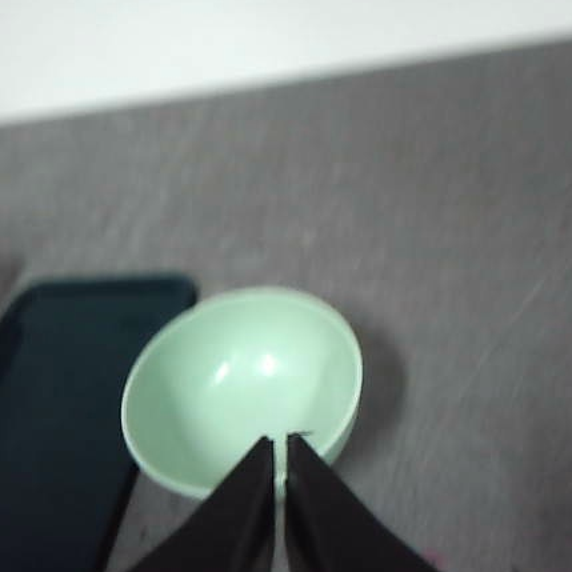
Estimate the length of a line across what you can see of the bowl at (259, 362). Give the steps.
Real size ~ 13.5 cm
Edge pixels: (122, 407), (361, 374)
Apparent size = sqrt((361 - 122)**2 + (407 - 374)**2) = 241 px
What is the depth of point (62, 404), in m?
0.416
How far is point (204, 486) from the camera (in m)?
0.323
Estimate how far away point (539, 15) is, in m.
0.588
